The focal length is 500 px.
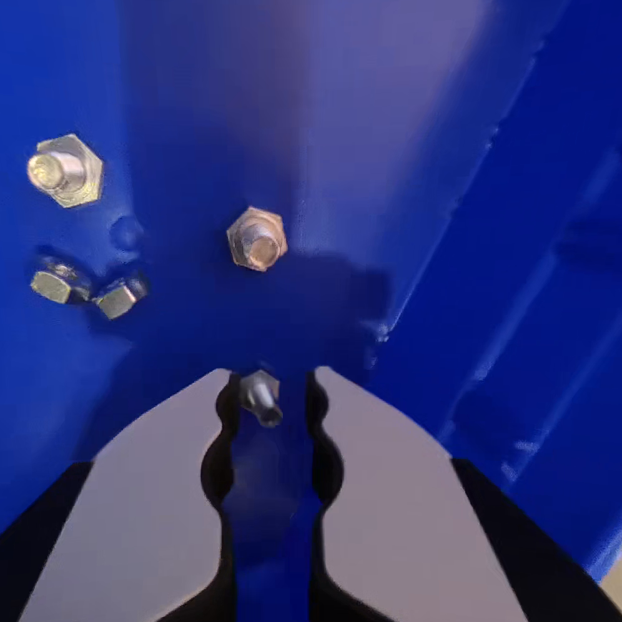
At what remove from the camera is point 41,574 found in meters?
0.065

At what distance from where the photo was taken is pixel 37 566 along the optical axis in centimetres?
6.6

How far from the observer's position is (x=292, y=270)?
0.547 feet

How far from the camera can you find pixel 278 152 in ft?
0.518

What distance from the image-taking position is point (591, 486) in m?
0.095

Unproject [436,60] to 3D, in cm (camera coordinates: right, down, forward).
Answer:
(3.4, -6.7, 16.0)

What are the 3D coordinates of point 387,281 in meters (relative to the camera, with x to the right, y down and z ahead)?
(0.024, -0.007, 0.174)

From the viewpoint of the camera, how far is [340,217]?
0.545 ft

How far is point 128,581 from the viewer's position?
65 mm

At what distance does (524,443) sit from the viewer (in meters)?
0.111

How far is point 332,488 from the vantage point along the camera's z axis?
9.8cm
